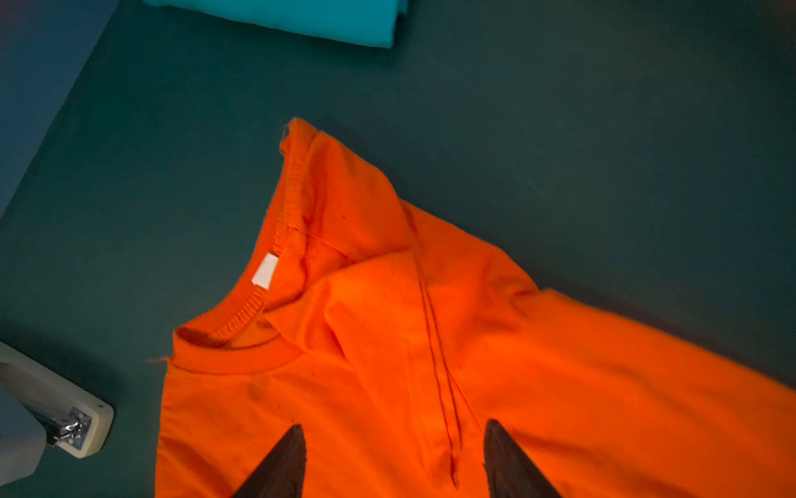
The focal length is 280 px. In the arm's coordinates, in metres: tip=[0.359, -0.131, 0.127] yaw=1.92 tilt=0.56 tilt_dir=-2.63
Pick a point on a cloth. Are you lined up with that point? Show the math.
Cloth: pixel (355, 21)
Where the gripper would land: (408, 341)
Error right in the image ≈ -0.040 m
Error up in the image ≈ 0.232 m
Image right, in the arm's axes = (cos(yaw), sin(yaw)) = (cos(1.92), sin(1.92)) = (-0.342, 0.940)
Image up, in the arm's axes = (-sin(yaw), cos(yaw)) = (-0.940, -0.342)
Move = error right × image right + error up × image up = -0.040 × (-0.342, 0.940) + 0.232 × (-0.940, -0.342) = (-0.204, -0.117) m
Target = tip + move = (0.359, -0.131) + (-0.204, -0.117) = (0.155, -0.248) m
Distance to move = √((-0.204)² + (-0.117)²) = 0.235 m
Lined up (within 0.02 m)? 0.235 ≥ 0.02, so no
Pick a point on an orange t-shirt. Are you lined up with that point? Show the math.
Orange t-shirt: pixel (399, 339)
Where the gripper would land: (408, 341)
Error right in the image ≈ -0.007 m
Error up in the image ≈ 0.001 m
Image right, in the arm's axes = (cos(yaw), sin(yaw)) = (cos(1.92), sin(1.92)) = (-0.342, 0.940)
Image up, in the arm's axes = (-sin(yaw), cos(yaw)) = (-0.940, -0.342)
Move = error right × image right + error up × image up = -0.007 × (-0.342, 0.940) + 0.001 × (-0.940, -0.342) = (0.001, -0.007) m
Target = tip + move = (0.359, -0.131) + (0.001, -0.007) = (0.360, -0.138) m
Distance to move = √(0.001² + (-0.007)²) = 0.007 m
Lined up (within 0.02 m)? 0.007 < 0.02, so yes
